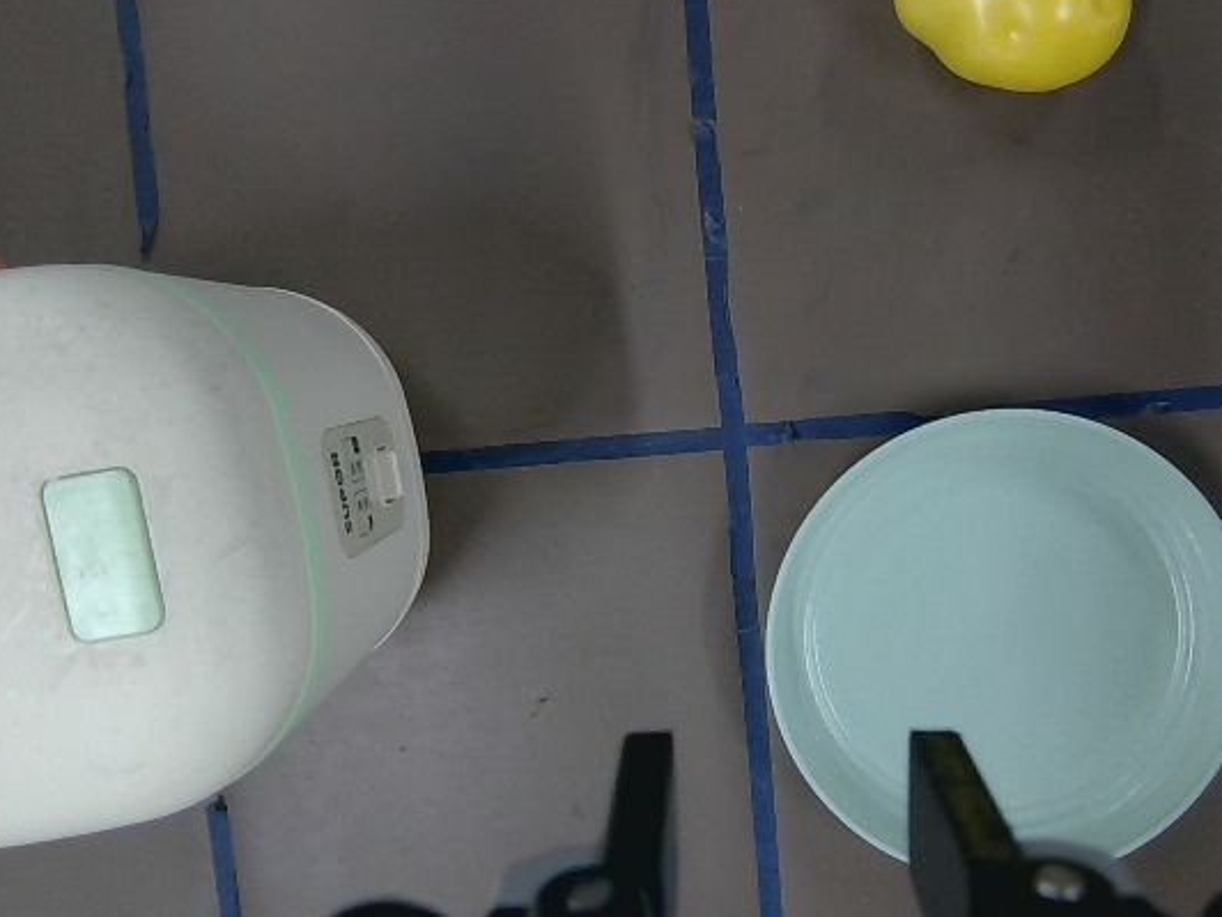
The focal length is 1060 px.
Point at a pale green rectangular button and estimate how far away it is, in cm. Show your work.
Pixel: (95, 511)
Edge pixels: (86, 475), (121, 637)
Size in the image = √((121 - 86)² + (637 - 475)²) = 166 px
Actual size ≈ 4.4 cm
Distance = focal length × actual size / size in the image = 1060 × 4.4 / 166 = 28.1 cm
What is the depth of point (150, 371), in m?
0.282
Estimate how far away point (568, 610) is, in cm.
46.7
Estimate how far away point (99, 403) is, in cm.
27.9
